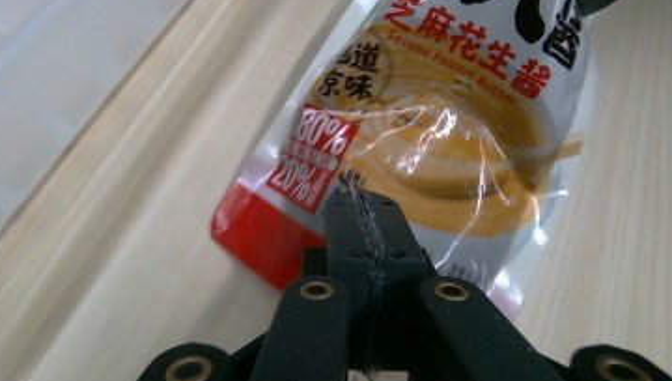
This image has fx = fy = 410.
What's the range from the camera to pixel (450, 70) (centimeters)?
9.9 cm.
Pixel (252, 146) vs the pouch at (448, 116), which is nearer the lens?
The pouch at (448, 116).
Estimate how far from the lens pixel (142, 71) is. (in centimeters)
15.0 cm.
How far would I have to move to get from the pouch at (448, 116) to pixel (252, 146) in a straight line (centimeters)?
7.3 cm.
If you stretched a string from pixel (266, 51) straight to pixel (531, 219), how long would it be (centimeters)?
11.7 cm.
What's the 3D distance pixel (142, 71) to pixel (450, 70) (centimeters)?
11.3 cm.
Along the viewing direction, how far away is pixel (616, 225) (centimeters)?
16.1 cm.
